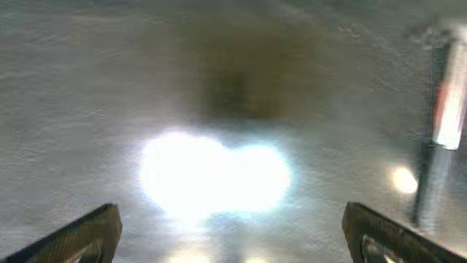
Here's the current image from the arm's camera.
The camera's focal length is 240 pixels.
Q1. Give the lateral move that would center the gripper on the hammer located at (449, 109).
A1. 7.3 inches to the right.

Q2. In the direction the gripper is pointing, how far off is the hammer?
A2. 4.8 inches.

